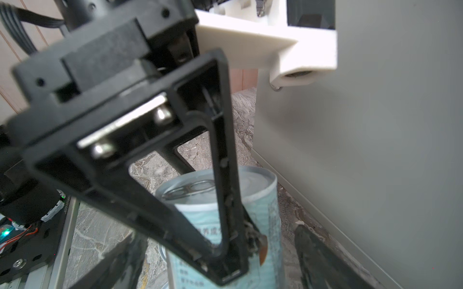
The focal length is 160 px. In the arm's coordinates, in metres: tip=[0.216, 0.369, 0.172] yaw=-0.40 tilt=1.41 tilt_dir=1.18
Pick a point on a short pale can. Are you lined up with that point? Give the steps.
Short pale can: at (260, 207)
Where the gripper would land if lowered straight down: (218, 233)
Offset right in the picture ~ 0.021 m
Offset up in the picture ~ -0.004 m
Picture right, in the arm's axes = (cos(yaw), sin(yaw)) = (cos(-0.40), sin(-0.40)) = (0.921, -0.389)
Picture up, in the arm's axes = (-sin(yaw), cos(yaw)) = (0.389, 0.921)
Move = offset right * picture right + offset up * picture up = 0.021 * (0.921, -0.389) + (-0.004) * (0.389, 0.921) = (0.018, -0.012) m
Goal = tip + move = (0.216, 0.369) + (0.018, -0.012) = (0.234, 0.357) m
Distance to move = sqrt(0.018**2 + (-0.012)**2) = 0.022 m
Lined up (within 0.02 m)? 0.022 >= 0.02, so no
